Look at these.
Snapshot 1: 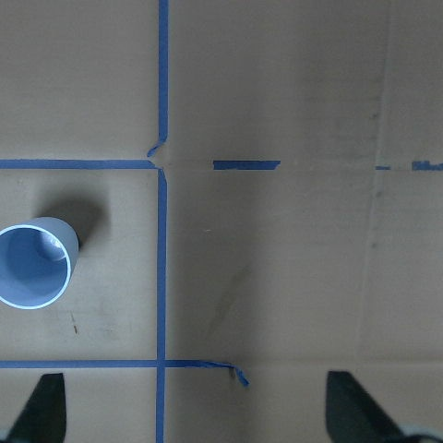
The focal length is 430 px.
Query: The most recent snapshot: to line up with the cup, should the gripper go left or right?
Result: left
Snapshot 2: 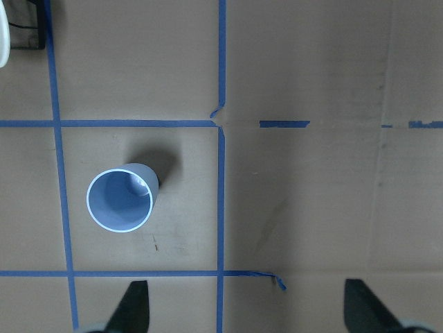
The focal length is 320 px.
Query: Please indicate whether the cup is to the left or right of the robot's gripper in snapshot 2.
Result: left
